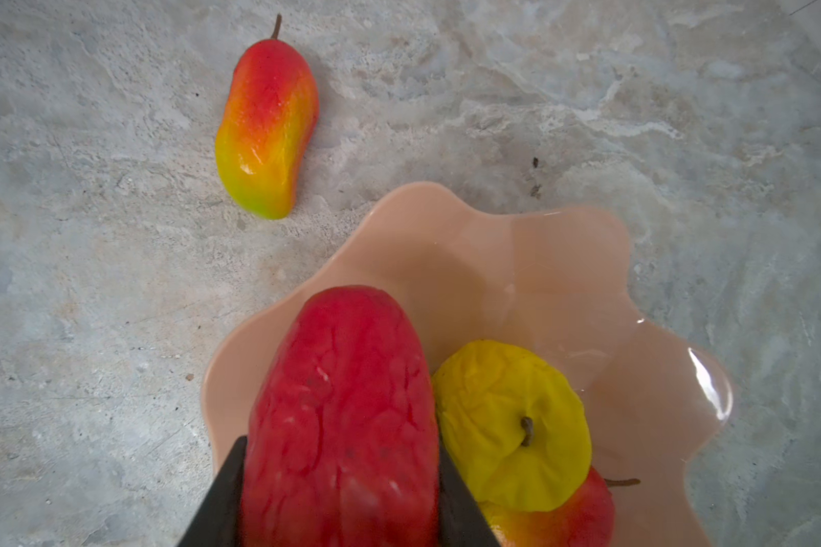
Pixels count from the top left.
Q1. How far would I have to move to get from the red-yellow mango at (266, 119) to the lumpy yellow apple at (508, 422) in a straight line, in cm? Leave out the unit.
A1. 16.2

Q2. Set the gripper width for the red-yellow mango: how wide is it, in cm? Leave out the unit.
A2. 4.3

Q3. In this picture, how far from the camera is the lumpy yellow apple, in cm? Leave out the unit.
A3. 13.8

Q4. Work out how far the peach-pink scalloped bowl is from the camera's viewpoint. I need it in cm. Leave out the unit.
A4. 19.0

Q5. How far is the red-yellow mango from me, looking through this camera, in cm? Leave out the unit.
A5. 16.4

